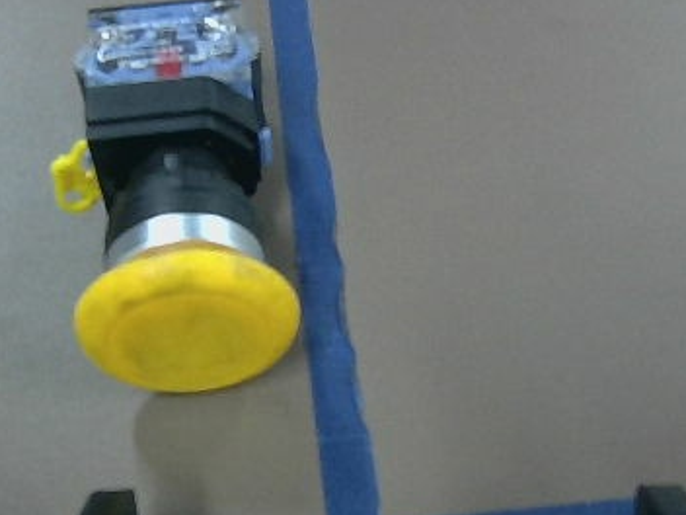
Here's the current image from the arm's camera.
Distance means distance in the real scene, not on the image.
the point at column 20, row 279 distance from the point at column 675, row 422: 13 cm
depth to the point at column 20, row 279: 19 cm
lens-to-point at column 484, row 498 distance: 16 cm
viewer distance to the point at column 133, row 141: 17 cm
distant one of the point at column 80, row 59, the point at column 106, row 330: The point at column 80, row 59
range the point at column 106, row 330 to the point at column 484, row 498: 7 cm
